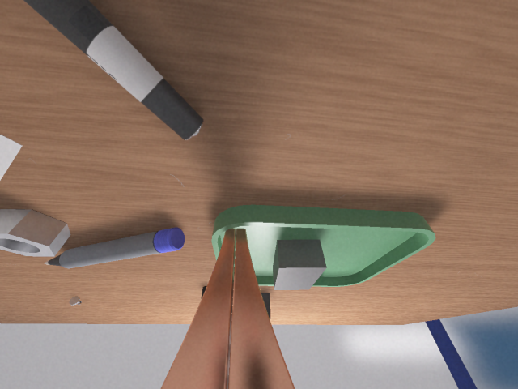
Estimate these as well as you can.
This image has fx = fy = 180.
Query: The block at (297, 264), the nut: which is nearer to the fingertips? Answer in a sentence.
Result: My pick is the block.
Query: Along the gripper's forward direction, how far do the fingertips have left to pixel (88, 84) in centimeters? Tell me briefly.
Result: About 1.0 cm, forward only.
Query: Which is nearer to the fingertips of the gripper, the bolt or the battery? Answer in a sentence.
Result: Closest is the battery.
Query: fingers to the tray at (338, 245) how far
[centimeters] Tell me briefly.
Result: Around 8.8 cm, I'd say.
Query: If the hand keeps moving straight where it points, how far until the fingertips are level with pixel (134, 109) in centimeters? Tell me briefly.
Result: Estimated 1.0 cm.
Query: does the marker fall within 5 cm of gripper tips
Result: no
